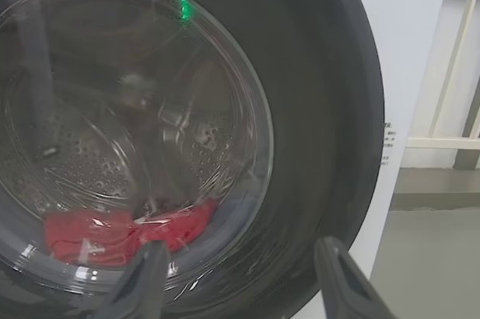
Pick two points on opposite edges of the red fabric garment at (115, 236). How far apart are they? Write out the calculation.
True span ≈ 17.3 cm
Edges: (46, 242), (203, 230)
Span in the image = √((203 - 46)² + (242 - 230)²) = 157 px
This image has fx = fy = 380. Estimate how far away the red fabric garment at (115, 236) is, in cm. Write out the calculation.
Depth = focal length × true span / span in the image = 380 × 17.3 / 157 = 41.9 cm
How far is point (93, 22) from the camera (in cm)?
31.6
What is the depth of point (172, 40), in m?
0.330
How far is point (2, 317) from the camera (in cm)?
35.9
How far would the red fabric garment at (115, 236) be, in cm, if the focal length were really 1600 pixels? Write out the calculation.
Depth = focal length × true span / span in the image = 1600 × 17.3 / 157 = 176.3 cm
